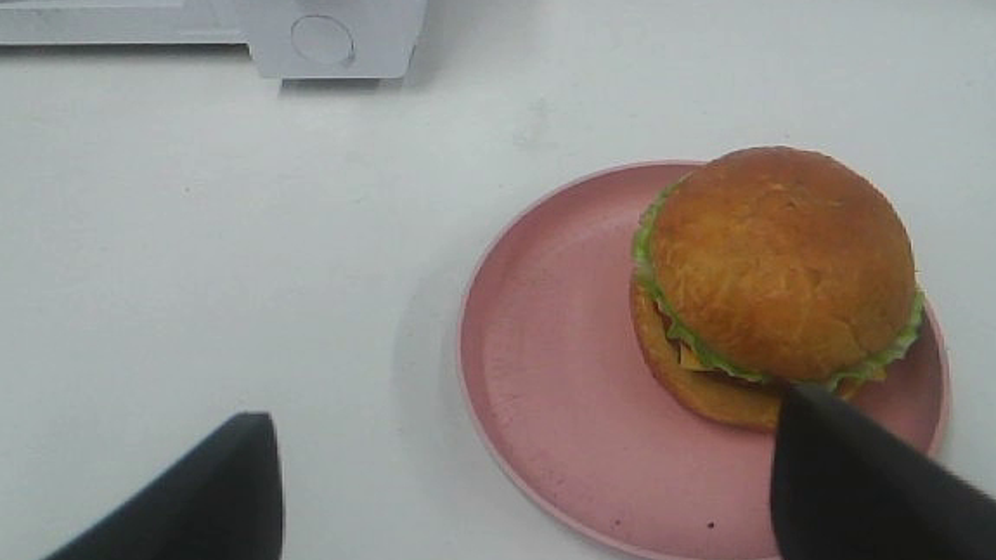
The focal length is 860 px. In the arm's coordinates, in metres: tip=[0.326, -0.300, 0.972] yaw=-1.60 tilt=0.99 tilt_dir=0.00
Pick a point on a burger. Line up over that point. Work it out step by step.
Burger: at (773, 278)
Where the gripper would land: below the image
Gap right in the image ≈ 0.096 m
Gap up in the image ≈ 0.130 m
Image right, in the arm's axes = (cos(yaw), sin(yaw)) = (cos(-1.60), sin(-1.60)) = (-0.029, -1.000)
Image up, in the arm's axes = (-sin(yaw), cos(yaw)) = (1.000, -0.029)
Move = gap right · image right + gap up · image up = 0.096 · (-0.029, -1.000) + 0.130 · (1.000, -0.029) = (0.127, -0.100) m
New position = tip + move = (0.326, -0.300) + (0.127, -0.100) = (0.453, -0.400) m
Length of the move = √(0.127² + (-0.100)²) = 0.162 m
Lined up already (within 0.02 m)? 0.162 ≥ 0.02, so no
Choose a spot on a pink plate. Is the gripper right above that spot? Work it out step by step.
Pink plate: at (539, 354)
Where the gripper would land: below the image
Gap right in the image ≈ 0.011 m
Gap up in the image ≈ 0.149 m
Image right, in the arm's axes = (cos(yaw), sin(yaw)) = (cos(-1.60), sin(-1.60)) = (-0.029, -1.000)
Image up, in the arm's axes = (-sin(yaw), cos(yaw)) = (1.000, -0.029)
Move = gap right · image right + gap up · image up = 0.011 · (-0.029, -1.000) + 0.149 · (1.000, -0.029) = (0.149, -0.015) m
New position = tip + move = (0.326, -0.300) + (0.149, -0.015) = (0.475, -0.315) m
Length of the move = √(0.149² + (-0.015)²) = 0.150 m
Lined up (within 0.02 m)? 0.150 ≥ 0.02, so no
